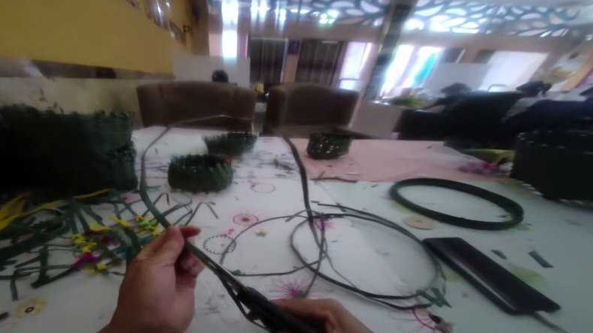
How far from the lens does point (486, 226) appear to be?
1.888ft

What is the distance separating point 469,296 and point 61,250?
618 mm

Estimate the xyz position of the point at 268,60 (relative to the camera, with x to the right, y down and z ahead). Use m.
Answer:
(-0.633, -2.679, 5.184)

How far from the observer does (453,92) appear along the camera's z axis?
147.82 inches

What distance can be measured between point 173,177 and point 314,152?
558 millimetres

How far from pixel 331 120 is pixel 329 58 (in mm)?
4799

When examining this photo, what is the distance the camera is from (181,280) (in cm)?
19.7

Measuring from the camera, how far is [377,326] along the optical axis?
0.260 meters

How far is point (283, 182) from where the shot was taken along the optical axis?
667mm

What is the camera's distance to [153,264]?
163 millimetres

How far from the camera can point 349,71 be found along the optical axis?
6149 mm

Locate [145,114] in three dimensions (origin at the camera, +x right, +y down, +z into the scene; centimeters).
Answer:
(-95.1, -43.6, 141.7)

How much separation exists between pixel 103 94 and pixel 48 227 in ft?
4.212

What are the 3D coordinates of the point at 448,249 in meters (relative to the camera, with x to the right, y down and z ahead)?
(0.266, 0.202, 0.457)

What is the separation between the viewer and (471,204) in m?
0.681

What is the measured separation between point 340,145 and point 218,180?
1.809ft

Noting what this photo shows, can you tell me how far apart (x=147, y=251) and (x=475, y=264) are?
20.17 inches

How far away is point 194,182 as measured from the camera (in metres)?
0.501
